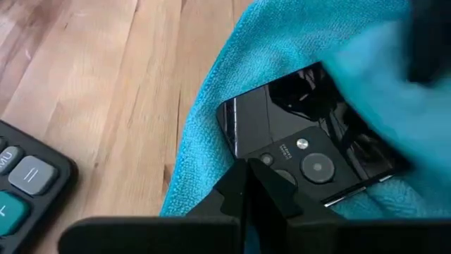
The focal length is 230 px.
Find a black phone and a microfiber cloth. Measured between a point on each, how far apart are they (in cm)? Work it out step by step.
Black phone: pixel (292, 125), depth ≈ 11.0 cm
Microfiber cloth: pixel (292, 34), depth ≈ 12.7 cm
Offset in the image plane ≈ 5.2 cm
Depth offset = 12.7 - 11.0 = 1.7 cm
Distance = sqrt(offset in the image plane^2 + depth offset^2) = sqrt(5.2^2 + 1.7^2) = 5.5 cm
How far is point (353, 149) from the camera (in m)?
0.102
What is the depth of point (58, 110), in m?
0.155
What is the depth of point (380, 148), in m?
0.101
